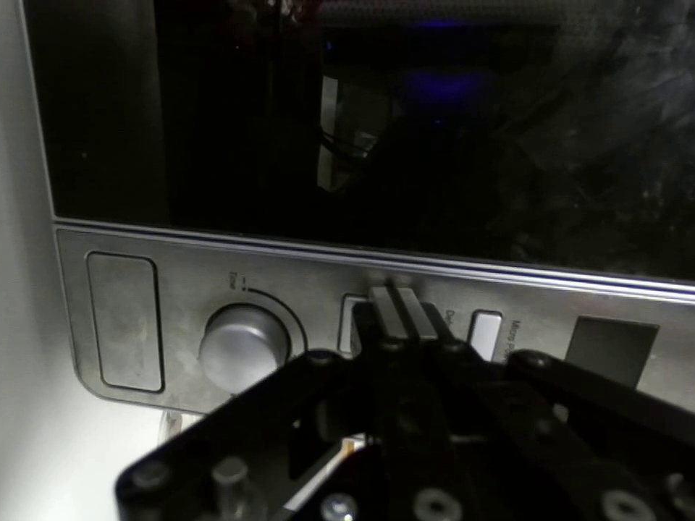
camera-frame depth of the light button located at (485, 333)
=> 18.1 cm or so.
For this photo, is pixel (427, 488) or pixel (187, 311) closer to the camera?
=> It looks like pixel (427, 488) is nearer.
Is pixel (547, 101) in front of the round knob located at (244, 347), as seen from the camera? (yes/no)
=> yes
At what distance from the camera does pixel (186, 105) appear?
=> Pixel (186, 105) sits about 16.9 cm away.
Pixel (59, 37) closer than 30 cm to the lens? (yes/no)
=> yes
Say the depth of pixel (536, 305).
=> Looks like 17.6 cm.
